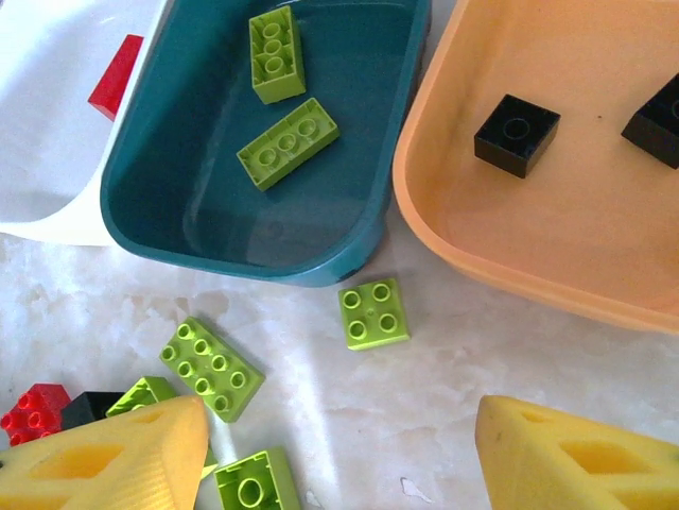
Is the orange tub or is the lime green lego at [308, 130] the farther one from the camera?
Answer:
the lime green lego
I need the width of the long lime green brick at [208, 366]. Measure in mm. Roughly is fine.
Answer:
around 30 millimetres
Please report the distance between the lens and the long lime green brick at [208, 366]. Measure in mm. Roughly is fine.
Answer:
around 244 millimetres
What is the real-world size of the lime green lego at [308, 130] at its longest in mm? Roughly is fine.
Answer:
around 64 millimetres
